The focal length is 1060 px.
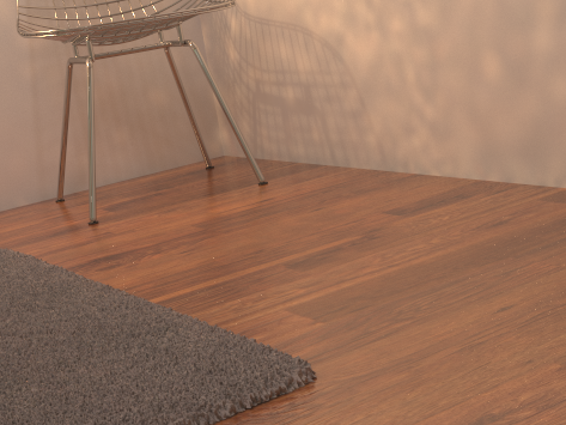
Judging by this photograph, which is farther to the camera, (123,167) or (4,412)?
(123,167)

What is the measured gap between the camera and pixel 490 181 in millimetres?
2320

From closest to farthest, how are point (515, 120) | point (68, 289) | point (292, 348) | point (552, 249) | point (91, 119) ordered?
1. point (292, 348)
2. point (552, 249)
3. point (68, 289)
4. point (515, 120)
5. point (91, 119)

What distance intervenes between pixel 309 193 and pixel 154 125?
86 centimetres

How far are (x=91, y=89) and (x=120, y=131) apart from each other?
21.7 inches

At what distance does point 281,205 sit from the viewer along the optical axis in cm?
243

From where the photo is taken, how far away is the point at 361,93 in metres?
2.65

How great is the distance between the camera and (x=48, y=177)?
306 cm

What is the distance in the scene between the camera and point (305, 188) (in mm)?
2589

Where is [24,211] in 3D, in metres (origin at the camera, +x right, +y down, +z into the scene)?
(-0.71, 0.00, 2.93)

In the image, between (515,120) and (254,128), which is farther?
(254,128)

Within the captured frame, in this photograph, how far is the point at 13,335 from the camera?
167 centimetres

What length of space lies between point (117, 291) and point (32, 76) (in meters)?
1.35

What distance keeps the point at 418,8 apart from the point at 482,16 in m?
0.21

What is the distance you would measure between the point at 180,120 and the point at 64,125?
17.7 inches

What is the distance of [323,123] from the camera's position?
2.83 m

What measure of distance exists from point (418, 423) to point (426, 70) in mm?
1402

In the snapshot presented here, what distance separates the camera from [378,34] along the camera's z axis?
2534mm

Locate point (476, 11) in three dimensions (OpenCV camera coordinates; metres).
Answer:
(0.41, -0.42, 2.23)

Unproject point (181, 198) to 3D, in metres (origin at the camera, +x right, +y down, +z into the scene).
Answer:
(-0.26, -0.04, 2.74)

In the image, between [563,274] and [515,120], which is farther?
[515,120]

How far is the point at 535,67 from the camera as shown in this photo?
2.13 metres

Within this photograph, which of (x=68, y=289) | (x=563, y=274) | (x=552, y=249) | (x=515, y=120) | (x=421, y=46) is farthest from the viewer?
(x=421, y=46)
